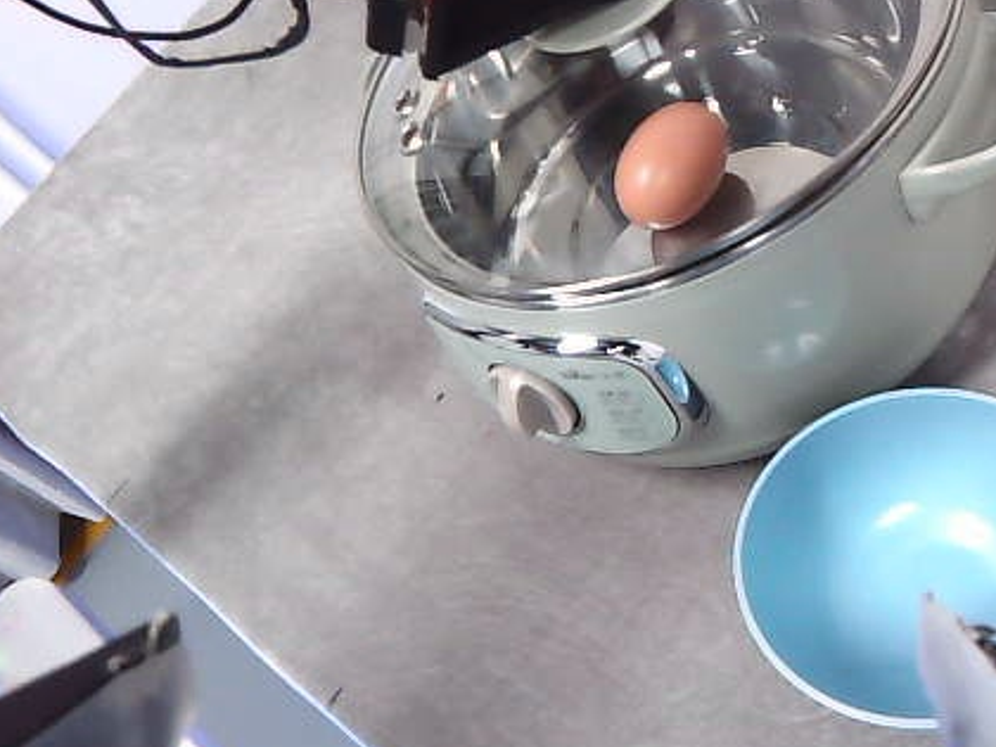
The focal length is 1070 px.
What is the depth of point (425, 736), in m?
0.453
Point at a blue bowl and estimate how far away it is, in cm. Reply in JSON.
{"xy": [952, 494], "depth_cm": 39.0}
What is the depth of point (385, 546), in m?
0.513
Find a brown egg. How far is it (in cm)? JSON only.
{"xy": [672, 162], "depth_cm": 44.0}
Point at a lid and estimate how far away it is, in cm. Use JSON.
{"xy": [809, 24], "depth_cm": 45.8}
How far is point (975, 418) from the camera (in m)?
0.366
